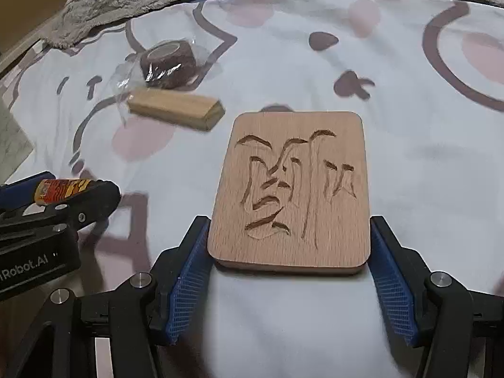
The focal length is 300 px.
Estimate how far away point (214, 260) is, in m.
0.114
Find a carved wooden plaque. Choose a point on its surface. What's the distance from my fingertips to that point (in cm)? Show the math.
Where the fingertips would meet: pixel (291, 229), depth ≈ 12.9 cm
Carved wooden plaque: pixel (290, 190), depth ≈ 11.7 cm
Ahead = object depth - fingertip depth = 11.7 - 12.9 = -1.2 cm
Right of the fingertips ≈ -0.1 cm
Down from the fingertips ≈ -2.0 cm
Distance = √(ahead² + right² + down²) = √((-1.2)² + (-0.1)² + (-2.0)²) = 2.3 cm
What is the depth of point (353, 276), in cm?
10.1
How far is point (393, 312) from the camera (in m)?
0.076
